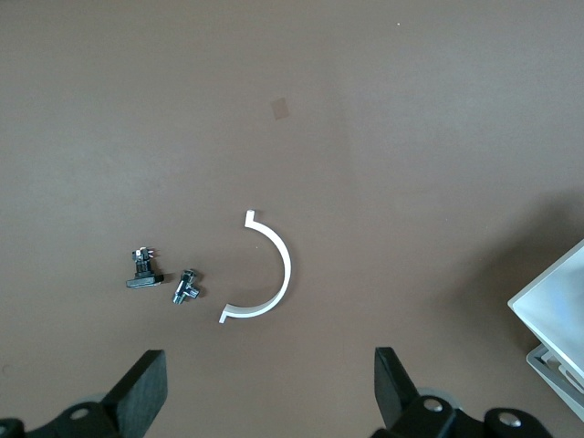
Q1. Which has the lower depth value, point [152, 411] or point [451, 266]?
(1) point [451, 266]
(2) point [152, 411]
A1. (2)

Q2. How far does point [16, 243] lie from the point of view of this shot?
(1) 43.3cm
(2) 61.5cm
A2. (2)

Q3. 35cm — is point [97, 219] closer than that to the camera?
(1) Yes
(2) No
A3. (2)

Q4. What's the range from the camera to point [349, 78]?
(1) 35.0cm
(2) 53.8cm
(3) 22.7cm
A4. (2)

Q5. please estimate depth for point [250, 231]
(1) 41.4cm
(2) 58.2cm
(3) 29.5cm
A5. (2)

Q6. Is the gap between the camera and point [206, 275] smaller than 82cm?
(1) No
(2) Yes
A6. (2)

